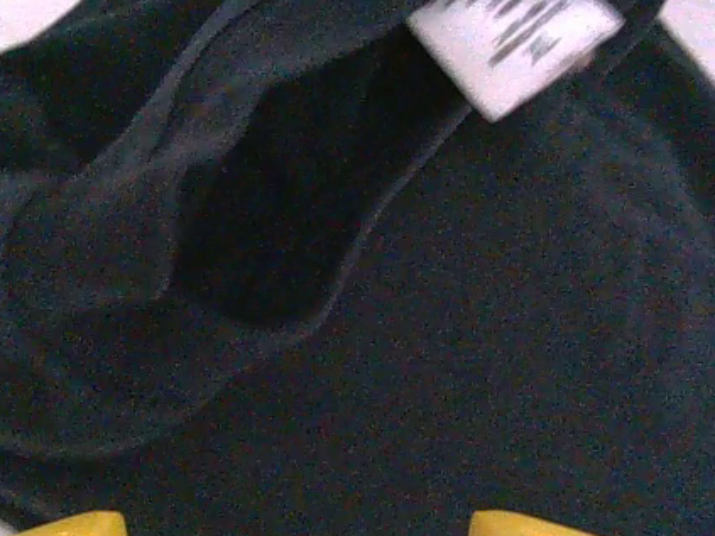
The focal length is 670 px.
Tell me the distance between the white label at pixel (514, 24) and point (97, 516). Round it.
Roughly 11 cm
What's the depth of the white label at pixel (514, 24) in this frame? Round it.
Roughly 13 cm
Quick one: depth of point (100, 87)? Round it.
Roughly 14 cm
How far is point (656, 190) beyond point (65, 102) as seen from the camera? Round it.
Roughly 7 cm
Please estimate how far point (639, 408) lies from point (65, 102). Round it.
Roughly 17 cm
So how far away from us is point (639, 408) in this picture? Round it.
Roughly 20 cm
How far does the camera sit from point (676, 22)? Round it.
Roughly 25 cm
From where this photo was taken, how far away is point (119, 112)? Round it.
Roughly 14 cm
